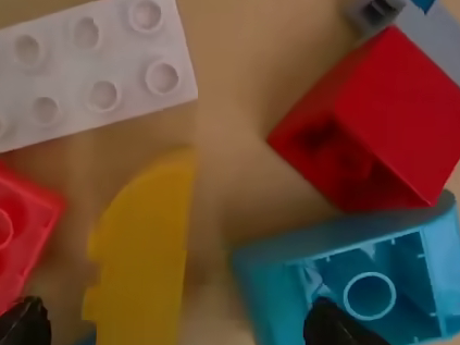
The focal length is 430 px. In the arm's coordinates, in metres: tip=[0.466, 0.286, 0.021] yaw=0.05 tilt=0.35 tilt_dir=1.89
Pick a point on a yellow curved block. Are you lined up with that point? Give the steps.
Yellow curved block: at (147, 273)
Where the gripper would land: (177, 305)
Offset right in the picture ≈ -0.008 m
Offset up in the picture ≈ 0.008 m
Picture right, in the arm's axes = (cos(yaw), sin(yaw)) = (cos(0.05), sin(0.05)) = (0.999, 0.050)
Picture up, in the arm's axes = (-sin(yaw), cos(yaw)) = (-0.050, 0.999)
Move = offset right * picture right + offset up * picture up = -0.008 * (0.999, 0.050) + 0.008 * (-0.050, 0.999) = (-0.008, 0.008) m
Goal = tip + move = (0.466, 0.286) + (-0.008, 0.008) = (0.458, 0.294) m
Distance to move = sqrt((-0.008)^2 + 0.008^2) = 0.011 m
Lined up (within 0.02 m)? 0.011 < 0.02, so yes
